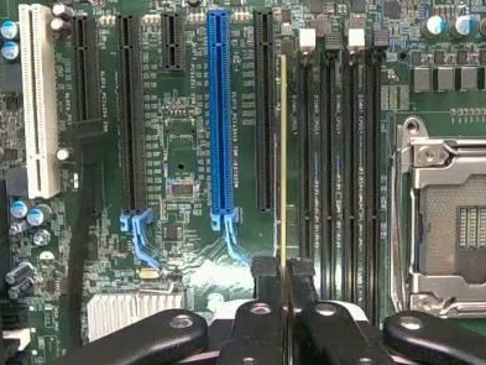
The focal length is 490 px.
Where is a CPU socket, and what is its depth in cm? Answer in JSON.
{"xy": [475, 208], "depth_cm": 22.4}
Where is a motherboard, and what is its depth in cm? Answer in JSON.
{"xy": [417, 124], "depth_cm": 22.3}
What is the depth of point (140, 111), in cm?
22.2
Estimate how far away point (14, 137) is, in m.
0.23
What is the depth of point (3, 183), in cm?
22.7
